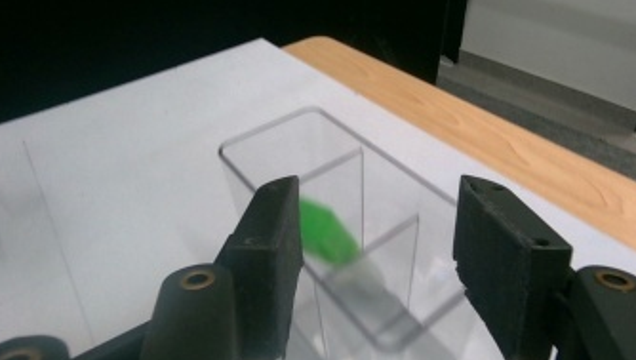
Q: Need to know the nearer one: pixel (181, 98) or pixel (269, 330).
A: Pixel (269, 330)
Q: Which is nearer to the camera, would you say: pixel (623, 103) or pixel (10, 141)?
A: Pixel (10, 141)
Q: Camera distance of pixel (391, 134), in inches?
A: 15.0 inches
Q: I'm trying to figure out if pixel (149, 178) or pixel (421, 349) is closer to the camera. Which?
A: Pixel (421, 349)
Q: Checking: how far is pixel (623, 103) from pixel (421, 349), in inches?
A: 61.2 inches
